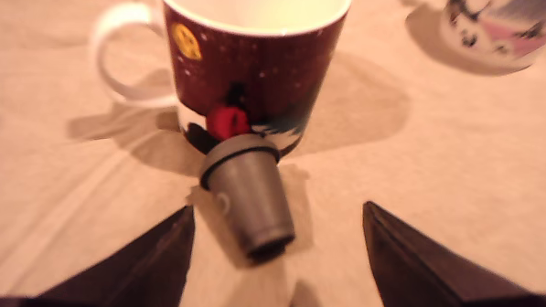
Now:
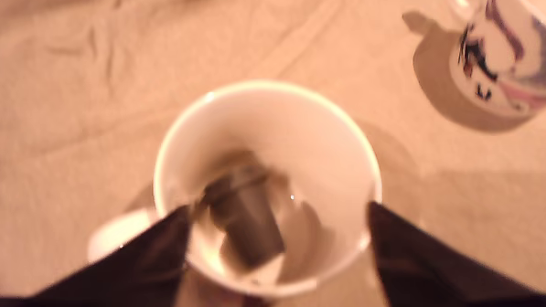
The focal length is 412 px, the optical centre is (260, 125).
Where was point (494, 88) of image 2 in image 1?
[477, 30]
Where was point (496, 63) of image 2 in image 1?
[474, 2]
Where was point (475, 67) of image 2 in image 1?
[458, 15]
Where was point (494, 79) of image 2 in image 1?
[475, 19]
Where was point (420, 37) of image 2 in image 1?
[412, 8]
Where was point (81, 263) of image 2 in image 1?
[83, 115]
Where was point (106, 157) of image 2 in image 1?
[120, 54]
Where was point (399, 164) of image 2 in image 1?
[388, 85]
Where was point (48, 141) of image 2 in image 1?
[73, 39]
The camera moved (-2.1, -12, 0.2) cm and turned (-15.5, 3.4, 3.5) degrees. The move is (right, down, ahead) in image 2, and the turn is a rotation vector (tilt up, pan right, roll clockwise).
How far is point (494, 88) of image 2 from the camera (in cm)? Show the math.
Match in image 1: (477, 30)
Lens distortion: small
With the camera's turn undone = (477, 30) rotated by (15.5, -3.4, -3.5) degrees = (458, -108)
Parallax in y = -108 − 88 = -196 px
Pixels from centre = -108 − 125 = -233 px
Depth = (focal length × move down − pixels from centre × move ahead) ÷ parallax = (412 × (-12) − (-233) × 0.2) ÷ (-196) = (-4944 − (-46.6)) ÷ (-196) = -4897.4 ÷ (-196) = 25.0 cm
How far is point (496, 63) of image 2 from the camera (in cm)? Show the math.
Match in image 1: (474, 2)
Lens distortion: small
With the camera's turn undone = (474, 2) rotated by (15.5, -3.4, -3.5) degrees = (457, -142)
Parallax in y = -142 − 63 = -205 px
Pixels from centre = -142 − 125 = -267 px
Depth = (focal length × move down − pixels from centre × move ahead) ÷ parallax = (412 × (-12) − (-267) × 0.2) ÷ (-205) = (-4944 − (-53.4)) ÷ (-205) = -4890.6 ÷ (-205) = 23.9 cm
